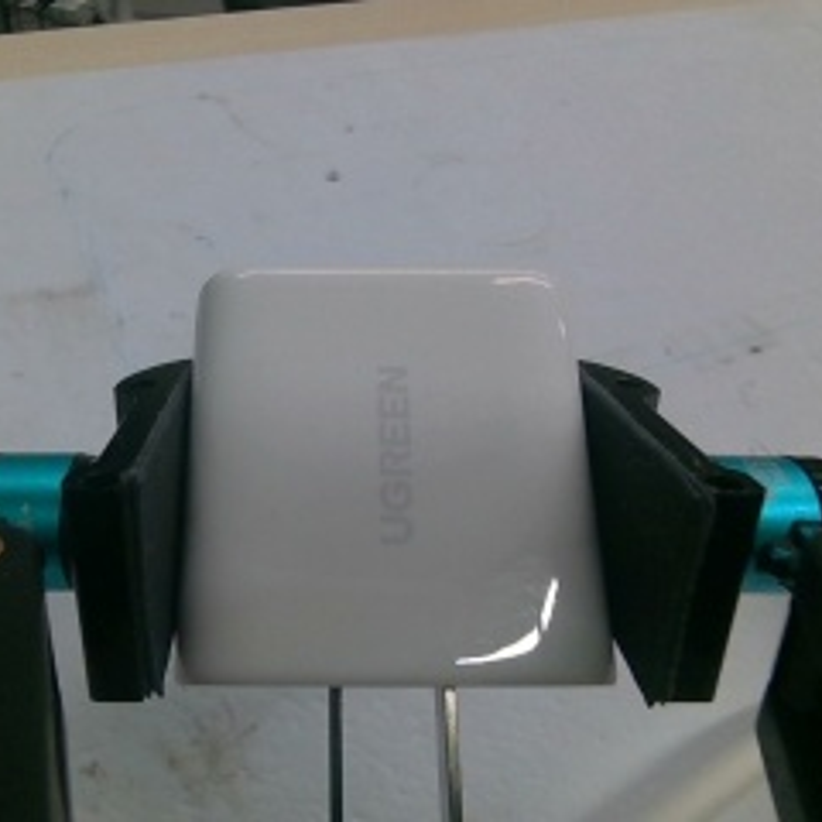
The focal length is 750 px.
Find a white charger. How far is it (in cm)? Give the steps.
Pixel: (395, 546)
Edges: (190, 477), (587, 477)
Size in pixels = 587 - 190 = 397 px
True size ≈ 4.9 cm
Distance = focal length · true size / size in pixels = 750 · 4.9 / 397 = 9.3 cm
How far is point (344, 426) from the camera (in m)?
0.09
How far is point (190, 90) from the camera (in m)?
0.30
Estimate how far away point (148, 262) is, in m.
0.23
